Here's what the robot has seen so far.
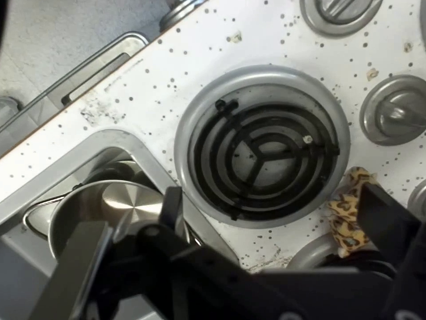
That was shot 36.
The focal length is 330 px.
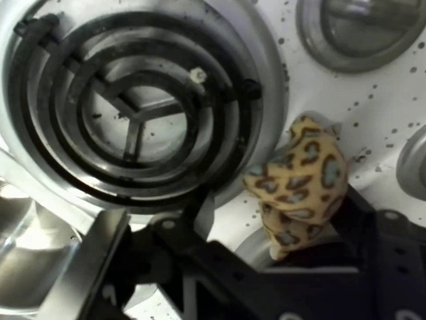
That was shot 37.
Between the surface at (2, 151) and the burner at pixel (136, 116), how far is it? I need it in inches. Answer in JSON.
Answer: {"estimate_in": 3.2}
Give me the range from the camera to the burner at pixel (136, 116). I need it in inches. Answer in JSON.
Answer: {"estimate_in": 6.1}
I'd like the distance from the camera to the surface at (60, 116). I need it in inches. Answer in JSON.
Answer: {"estimate_in": 6.2}
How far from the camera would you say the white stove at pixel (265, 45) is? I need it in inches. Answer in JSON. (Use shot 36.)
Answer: {"estimate_in": 9.2}
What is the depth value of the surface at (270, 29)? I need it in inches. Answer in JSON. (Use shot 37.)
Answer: {"estimate_in": 5.6}
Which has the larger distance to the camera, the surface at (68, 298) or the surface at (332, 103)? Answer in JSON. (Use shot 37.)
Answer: {"estimate": "surface at (332, 103)"}
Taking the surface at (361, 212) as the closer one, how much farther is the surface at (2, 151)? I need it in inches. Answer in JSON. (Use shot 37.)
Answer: {"estimate_in": 1.8}
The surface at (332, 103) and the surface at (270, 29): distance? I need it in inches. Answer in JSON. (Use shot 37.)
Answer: {"estimate_in": 1.9}
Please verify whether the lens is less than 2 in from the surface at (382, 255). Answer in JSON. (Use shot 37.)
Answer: {"estimate": false}
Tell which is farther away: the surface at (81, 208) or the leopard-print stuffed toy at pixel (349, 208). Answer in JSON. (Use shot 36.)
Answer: {"estimate": "surface at (81, 208)"}
